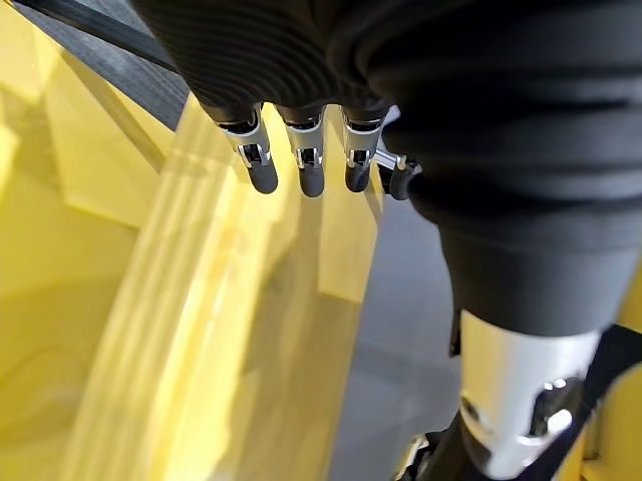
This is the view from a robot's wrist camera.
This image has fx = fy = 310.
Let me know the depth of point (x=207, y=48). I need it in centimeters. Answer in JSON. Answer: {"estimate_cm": 7.3}
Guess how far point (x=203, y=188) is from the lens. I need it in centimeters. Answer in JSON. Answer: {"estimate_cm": 14.7}
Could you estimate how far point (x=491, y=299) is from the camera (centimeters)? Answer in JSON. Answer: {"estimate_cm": 6.2}
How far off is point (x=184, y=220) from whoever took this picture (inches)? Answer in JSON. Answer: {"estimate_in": 5.8}
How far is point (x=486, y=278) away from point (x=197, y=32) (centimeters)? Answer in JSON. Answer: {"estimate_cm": 7.9}
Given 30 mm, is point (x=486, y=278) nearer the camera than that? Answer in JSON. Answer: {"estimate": false}
